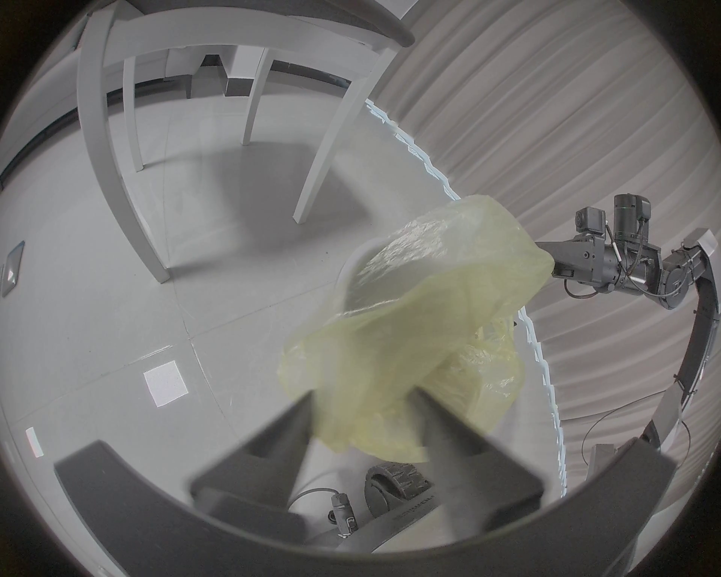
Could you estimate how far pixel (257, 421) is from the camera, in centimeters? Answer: 26.7 centimeters
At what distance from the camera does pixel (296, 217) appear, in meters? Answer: 0.451 meters
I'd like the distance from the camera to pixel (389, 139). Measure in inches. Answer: 43.8 inches
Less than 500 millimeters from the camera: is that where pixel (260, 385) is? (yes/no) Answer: yes
